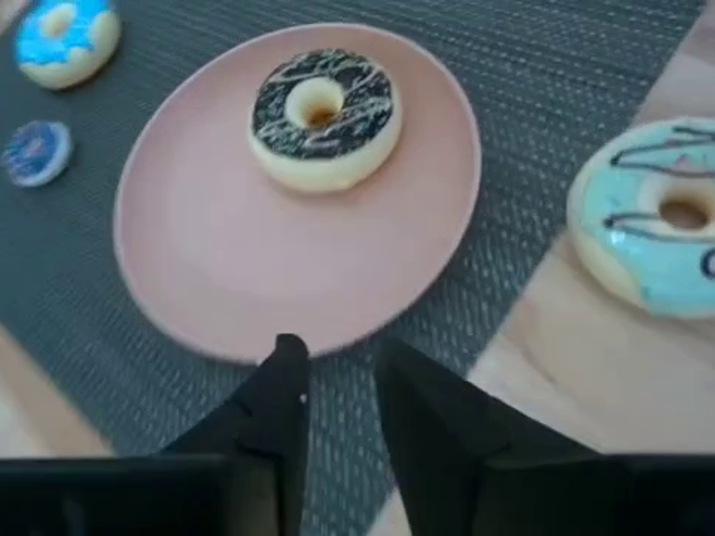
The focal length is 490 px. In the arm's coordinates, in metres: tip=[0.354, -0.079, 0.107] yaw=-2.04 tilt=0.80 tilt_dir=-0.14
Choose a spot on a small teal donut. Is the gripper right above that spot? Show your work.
Small teal donut: pixel (690, 163)
Where the gripper would land: (403, 411)
Error right in the image ≈ 0.123 m
Error up in the image ≈ 0.089 m
Image right, in the arm's axes = (cos(yaw), sin(yaw)) = (cos(-2.04), sin(-2.04)) = (-0.452, -0.892)
Image up, in the arm's axes = (-sin(yaw), cos(yaw)) = (0.892, -0.452)
Move = error right × image right + error up × image up = 0.123 × (-0.452, -0.892) + 0.089 × (0.892, -0.452) = (0.024, -0.150) m
New position = tip + move = (0.354, -0.079) + (0.024, -0.150) = (0.378, -0.229) m
Length of the move = √(0.024² + (-0.150)²) = 0.152 m
Lined up (within 0.02 m)? 0.152 ≥ 0.02, so no
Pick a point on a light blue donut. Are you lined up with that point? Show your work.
Light blue donut: pixel (42, 51)
Where the gripper would land: (403, 411)
Error right in the image ≈ -0.246 m
Error up in the image ≈ 0.266 m
Image right, in the arm's axes = (cos(yaw), sin(yaw)) = (cos(-2.04), sin(-2.04)) = (-0.452, -0.892)
Image up, in the arm's axes = (-sin(yaw), cos(yaw)) = (0.892, -0.452)
Move = error right × image right + error up × image up = -0.246 × (-0.452, -0.892) + 0.266 × (0.892, -0.452) = (0.348, 0.099) m
New position = tip + move = (0.354, -0.079) + (0.348, 0.099) = (0.702, 0.020) m
Length of the move = √(0.348² + 0.099²) = 0.362 m
Lined up (within 0.02 m)? 0.362 ≥ 0.02, so no
